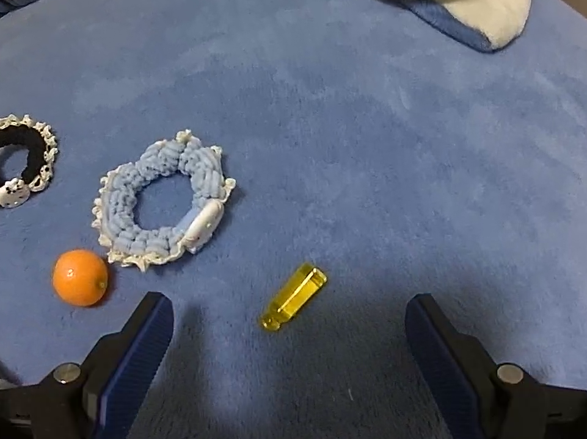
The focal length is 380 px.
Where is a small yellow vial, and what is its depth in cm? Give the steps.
Pixel: (293, 296)
Edges: (263, 329), (319, 268)
Span in pixels = sqrt((319 - 263)**2 + (329 - 268)**2) = 83 px
Physical span ~ 3.0 cm
Distance = focal length * physical span / span in pixels = 380 * 3.0 / 83 = 13.7 cm
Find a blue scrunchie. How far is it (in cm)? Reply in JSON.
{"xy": [164, 205], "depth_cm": 16.1}
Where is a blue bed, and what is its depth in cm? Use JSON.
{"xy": [417, 139], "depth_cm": 17.0}
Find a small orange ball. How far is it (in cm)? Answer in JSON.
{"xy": [81, 278], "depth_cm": 13.0}
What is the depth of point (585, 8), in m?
0.35
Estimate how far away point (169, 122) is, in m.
0.20
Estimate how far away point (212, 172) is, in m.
0.15
